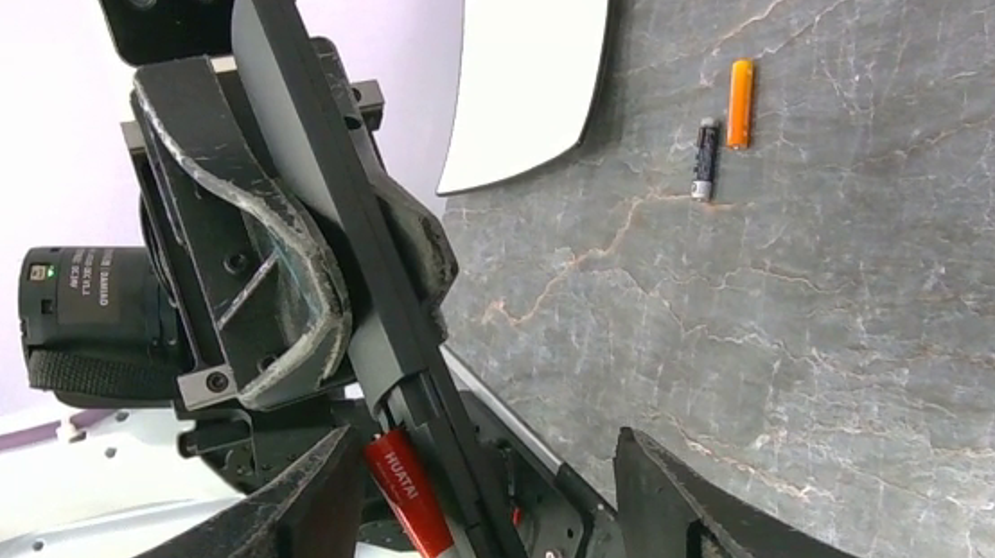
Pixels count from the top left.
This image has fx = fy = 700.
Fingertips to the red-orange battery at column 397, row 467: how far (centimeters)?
2.2 centimeters
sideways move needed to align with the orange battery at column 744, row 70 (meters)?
0.127 meters to the right
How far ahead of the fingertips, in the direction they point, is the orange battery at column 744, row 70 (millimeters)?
248 millimeters
